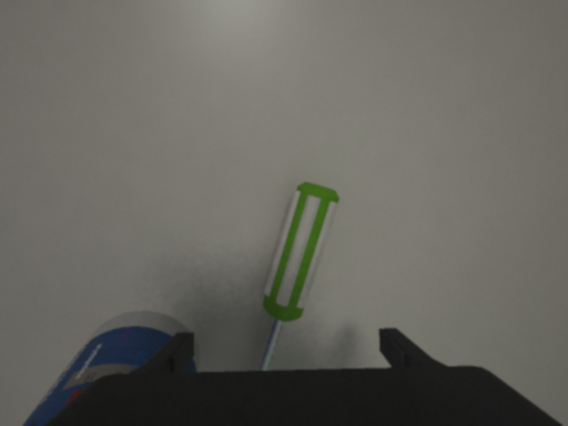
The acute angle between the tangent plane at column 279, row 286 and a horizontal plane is 52°.
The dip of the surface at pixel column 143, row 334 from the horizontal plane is 90°.
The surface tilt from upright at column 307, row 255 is 82°.
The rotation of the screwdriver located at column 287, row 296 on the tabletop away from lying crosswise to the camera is 74°.
